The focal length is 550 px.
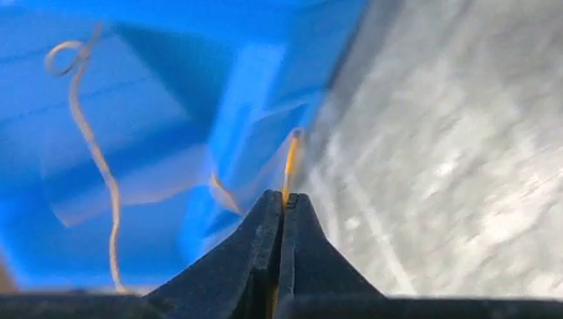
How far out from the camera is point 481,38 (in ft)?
0.541

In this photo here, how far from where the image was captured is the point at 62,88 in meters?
0.283

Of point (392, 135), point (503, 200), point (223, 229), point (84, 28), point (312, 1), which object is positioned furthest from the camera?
point (84, 28)

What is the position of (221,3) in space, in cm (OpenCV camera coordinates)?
(-1.5, -3.8, 13.4)

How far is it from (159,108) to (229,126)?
12.3 cm

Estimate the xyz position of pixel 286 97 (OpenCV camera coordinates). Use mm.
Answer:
(2, -20, 175)

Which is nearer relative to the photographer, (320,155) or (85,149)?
(320,155)

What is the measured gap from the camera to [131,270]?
23.5 cm

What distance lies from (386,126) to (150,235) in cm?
11.5

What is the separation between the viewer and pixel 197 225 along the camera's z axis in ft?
0.729

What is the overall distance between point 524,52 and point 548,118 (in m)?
0.021

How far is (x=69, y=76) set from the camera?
0.950 ft

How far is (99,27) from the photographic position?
1.045 ft

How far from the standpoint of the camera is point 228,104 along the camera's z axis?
176mm

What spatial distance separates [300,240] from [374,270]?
0.475 feet

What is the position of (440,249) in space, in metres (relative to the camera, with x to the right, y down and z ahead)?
(0.060, 0.034, 0.208)

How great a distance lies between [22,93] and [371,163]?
17.6 cm

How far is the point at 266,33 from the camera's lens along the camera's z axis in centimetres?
14.5

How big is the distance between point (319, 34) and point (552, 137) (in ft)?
0.248

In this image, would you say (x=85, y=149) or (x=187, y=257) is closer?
(x=187, y=257)

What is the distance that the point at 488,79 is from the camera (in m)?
0.168

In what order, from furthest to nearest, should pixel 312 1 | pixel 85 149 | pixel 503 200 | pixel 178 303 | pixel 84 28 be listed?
pixel 84 28, pixel 85 149, pixel 503 200, pixel 312 1, pixel 178 303

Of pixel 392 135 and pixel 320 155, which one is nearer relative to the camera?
pixel 392 135
